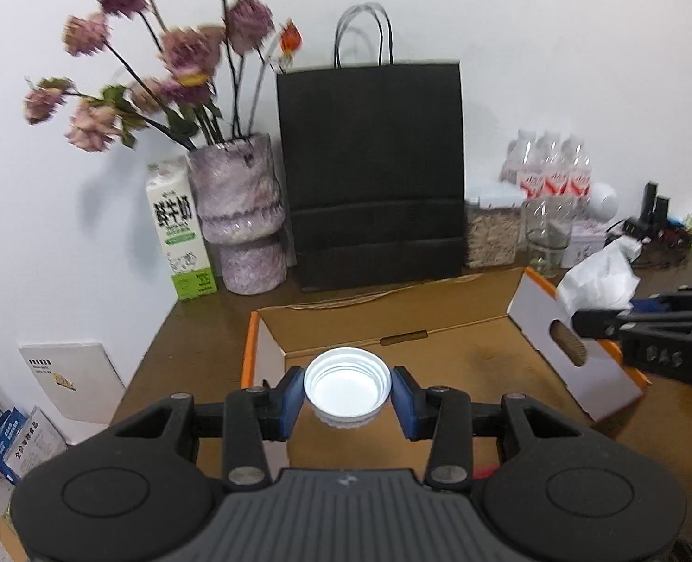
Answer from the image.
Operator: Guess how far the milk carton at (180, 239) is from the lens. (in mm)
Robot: The depth is 510 mm.
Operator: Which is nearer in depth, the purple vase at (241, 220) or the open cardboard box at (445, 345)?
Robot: That's the open cardboard box.
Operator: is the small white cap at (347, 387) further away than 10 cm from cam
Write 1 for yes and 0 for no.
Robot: 1
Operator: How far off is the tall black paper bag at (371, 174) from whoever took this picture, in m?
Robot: The tall black paper bag at (371, 174) sits about 0.469 m away.
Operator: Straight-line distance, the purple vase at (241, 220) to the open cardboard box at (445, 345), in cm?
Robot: Close to 32.3 cm.
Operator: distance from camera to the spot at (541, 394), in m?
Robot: 0.303 m or so.
